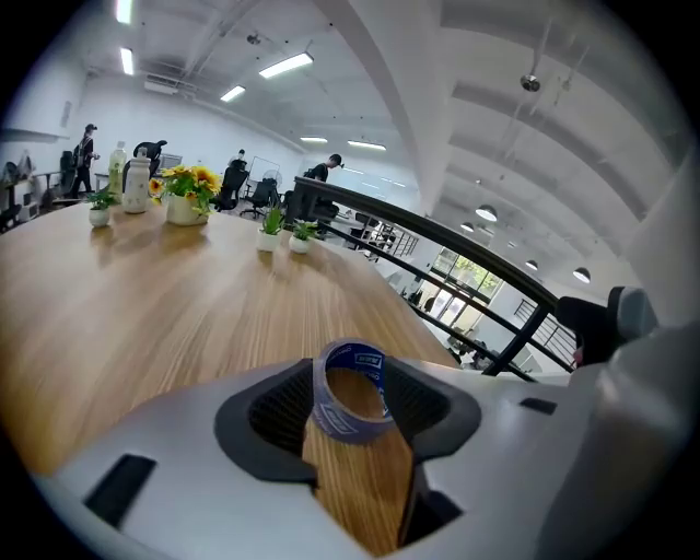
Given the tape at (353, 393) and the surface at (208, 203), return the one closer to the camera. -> The tape at (353, 393)
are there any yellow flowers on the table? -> yes, there's a pot of yellow flowers on the table.
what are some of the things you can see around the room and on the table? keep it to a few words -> potted plants, yellow flowers, bottles, tape roll, chairs, people, railing
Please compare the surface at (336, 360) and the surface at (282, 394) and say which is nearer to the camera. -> The surface at (282, 394)
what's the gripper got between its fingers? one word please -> tape
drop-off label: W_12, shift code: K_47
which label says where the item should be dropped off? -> it should be dropped off at W_12.
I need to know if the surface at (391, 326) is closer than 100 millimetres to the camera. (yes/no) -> No
